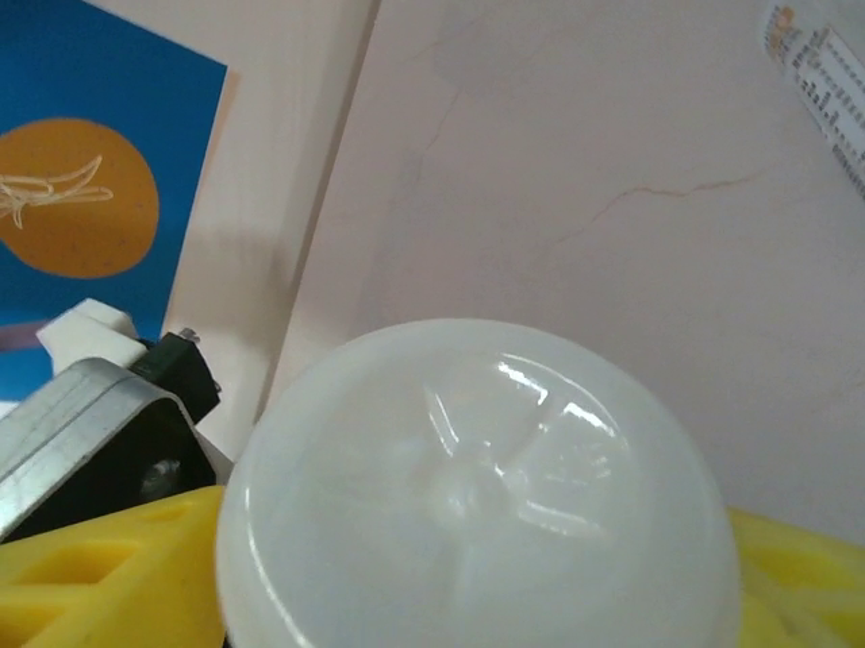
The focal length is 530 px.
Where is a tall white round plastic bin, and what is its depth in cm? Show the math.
Location: (464, 485)
Edges: (230, 483), (714, 483)
Apparent size = 714 − 230 = 484 px
True size ≈ 6.4 cm
Depth = focal length × true size ÷ apparent size = 530 × 6.4 ÷ 484 = 7.0 cm
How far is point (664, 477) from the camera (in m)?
0.069
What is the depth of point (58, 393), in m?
0.105
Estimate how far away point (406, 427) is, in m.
0.077
